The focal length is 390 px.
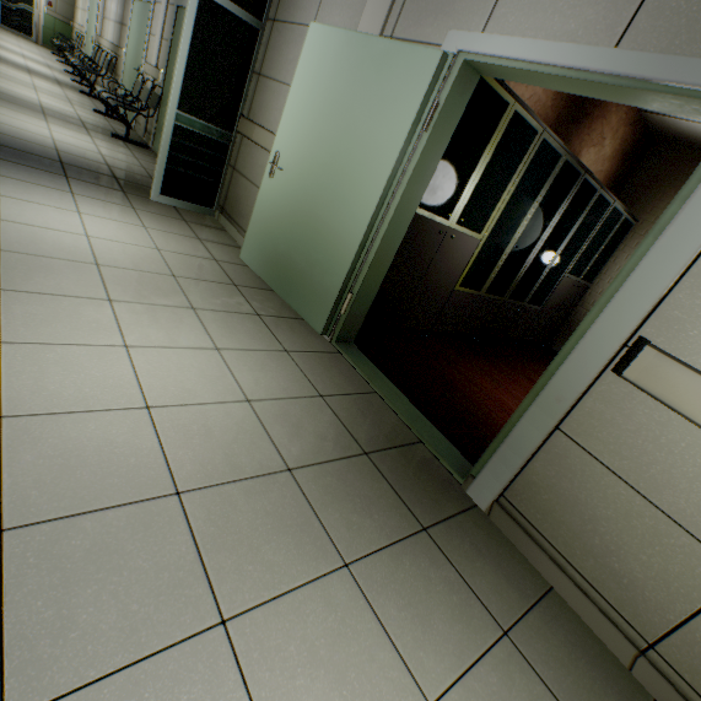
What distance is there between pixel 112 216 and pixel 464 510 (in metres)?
3.75

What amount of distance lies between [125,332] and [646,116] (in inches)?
258

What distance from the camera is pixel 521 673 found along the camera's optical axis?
4.69 feet

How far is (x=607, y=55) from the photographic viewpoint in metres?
1.78

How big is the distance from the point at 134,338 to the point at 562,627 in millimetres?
2553

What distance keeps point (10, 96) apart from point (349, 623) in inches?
322

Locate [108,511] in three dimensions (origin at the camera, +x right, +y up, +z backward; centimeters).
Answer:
(-82, -55, -135)

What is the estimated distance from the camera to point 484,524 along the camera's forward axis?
2062mm

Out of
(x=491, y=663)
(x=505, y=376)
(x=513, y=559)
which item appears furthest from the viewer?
(x=505, y=376)

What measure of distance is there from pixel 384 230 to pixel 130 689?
263cm

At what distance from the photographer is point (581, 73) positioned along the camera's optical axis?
188 centimetres

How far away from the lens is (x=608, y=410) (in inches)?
68.6

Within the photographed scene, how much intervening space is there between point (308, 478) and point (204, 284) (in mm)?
2006

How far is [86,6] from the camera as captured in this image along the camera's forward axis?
12560 millimetres

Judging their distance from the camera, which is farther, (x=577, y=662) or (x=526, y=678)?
(x=577, y=662)

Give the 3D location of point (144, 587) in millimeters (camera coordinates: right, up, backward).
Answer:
(-624, -720, -1193)

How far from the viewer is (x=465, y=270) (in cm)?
402

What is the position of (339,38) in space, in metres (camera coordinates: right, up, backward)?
(-0.08, 2.30, -2.95)

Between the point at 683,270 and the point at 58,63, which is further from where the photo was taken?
the point at 58,63

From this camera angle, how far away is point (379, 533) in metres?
1.73

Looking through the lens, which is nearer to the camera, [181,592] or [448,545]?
[181,592]

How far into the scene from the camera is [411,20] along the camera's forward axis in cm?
268

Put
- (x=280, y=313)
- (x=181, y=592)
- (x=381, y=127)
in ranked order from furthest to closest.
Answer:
(x=280, y=313) > (x=381, y=127) > (x=181, y=592)
